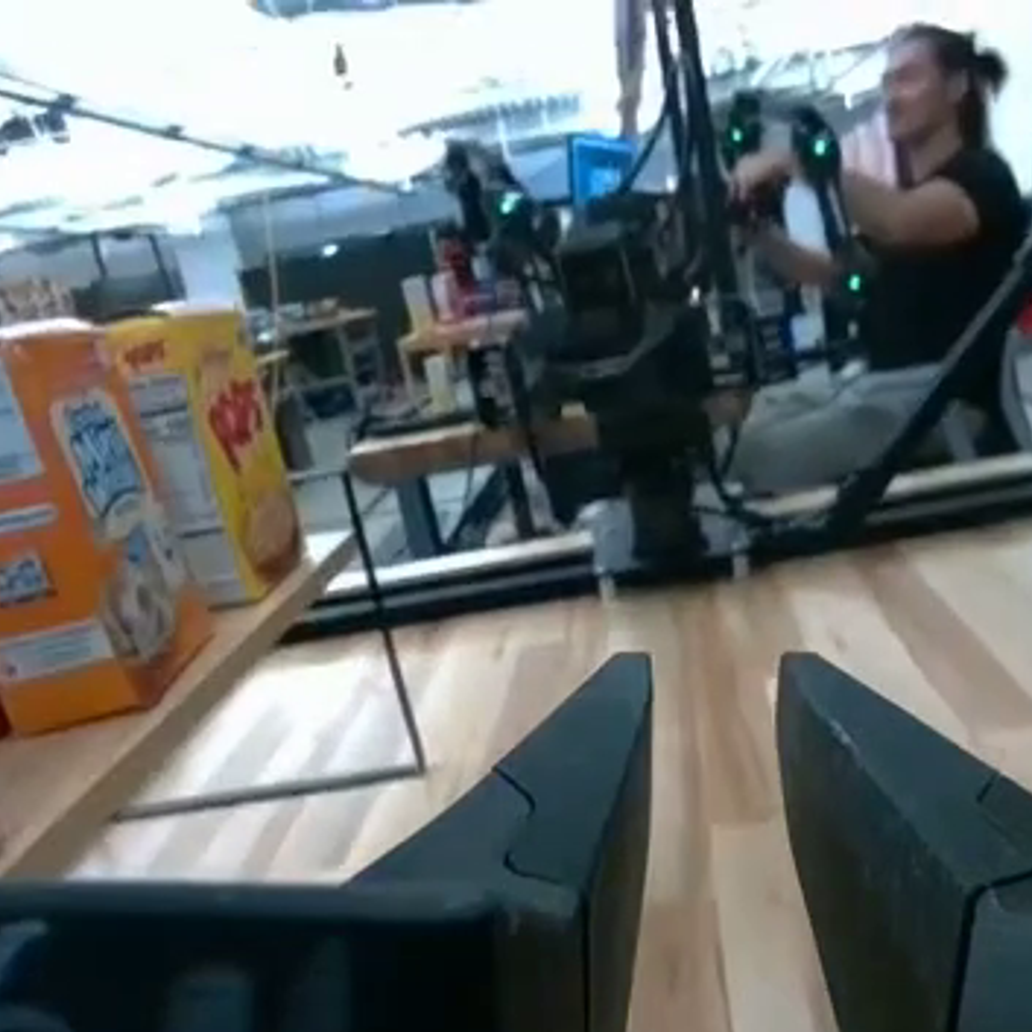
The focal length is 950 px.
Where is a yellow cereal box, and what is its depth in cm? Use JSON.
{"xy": [179, 349], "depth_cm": 38.0}
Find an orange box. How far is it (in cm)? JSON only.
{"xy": [4, 407], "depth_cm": 28.0}
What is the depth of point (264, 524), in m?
0.431
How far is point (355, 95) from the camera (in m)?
4.556
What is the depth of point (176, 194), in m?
4.535
